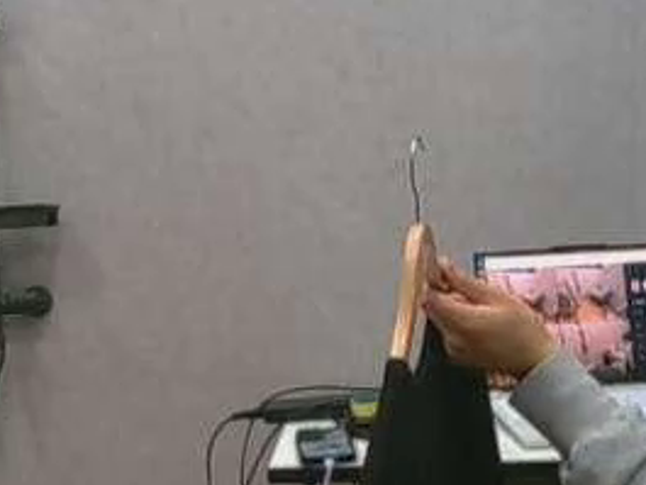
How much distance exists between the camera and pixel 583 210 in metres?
1.612

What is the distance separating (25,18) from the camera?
1625 mm

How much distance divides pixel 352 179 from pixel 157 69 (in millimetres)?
426

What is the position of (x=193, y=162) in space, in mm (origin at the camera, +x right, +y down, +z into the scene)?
(-246, -152, 1627)

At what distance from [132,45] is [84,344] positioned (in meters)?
0.589

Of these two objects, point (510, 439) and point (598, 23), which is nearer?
point (510, 439)

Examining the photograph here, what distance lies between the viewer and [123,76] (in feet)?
5.330

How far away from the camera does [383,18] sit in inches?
63.38

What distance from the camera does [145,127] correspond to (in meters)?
1.627

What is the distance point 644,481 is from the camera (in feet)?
2.427

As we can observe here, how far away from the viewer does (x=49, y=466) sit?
165.3 cm

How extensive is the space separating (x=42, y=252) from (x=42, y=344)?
0.185m

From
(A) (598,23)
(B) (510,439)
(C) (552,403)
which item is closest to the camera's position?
(C) (552,403)

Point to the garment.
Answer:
(420,483)

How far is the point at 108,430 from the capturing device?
1.648m

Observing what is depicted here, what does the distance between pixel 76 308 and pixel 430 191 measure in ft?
2.346

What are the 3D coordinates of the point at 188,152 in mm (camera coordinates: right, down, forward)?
(-255, -171, 1626)

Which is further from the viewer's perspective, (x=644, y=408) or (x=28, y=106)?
(x=28, y=106)
